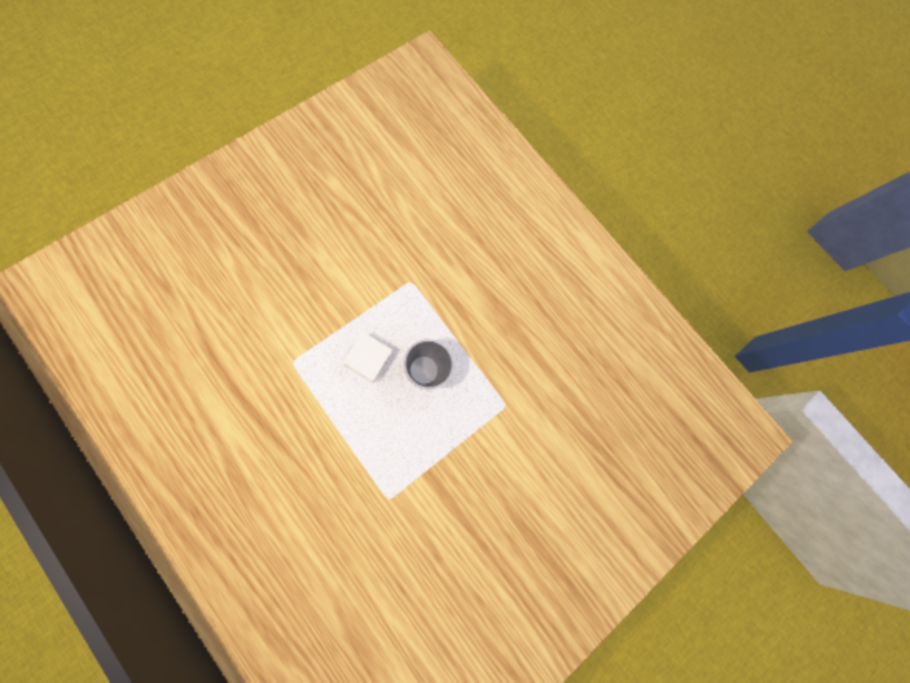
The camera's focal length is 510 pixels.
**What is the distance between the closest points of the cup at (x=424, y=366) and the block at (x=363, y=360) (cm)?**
3.1

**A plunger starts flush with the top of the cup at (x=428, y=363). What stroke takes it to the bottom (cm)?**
7.5

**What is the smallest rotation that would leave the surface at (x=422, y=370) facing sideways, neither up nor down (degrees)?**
89

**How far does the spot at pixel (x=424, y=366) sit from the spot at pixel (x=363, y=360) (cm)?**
12.5

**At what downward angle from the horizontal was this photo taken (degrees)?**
74

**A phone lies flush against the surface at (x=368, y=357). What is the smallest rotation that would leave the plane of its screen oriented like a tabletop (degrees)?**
0

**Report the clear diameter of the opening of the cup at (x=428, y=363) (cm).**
8.6

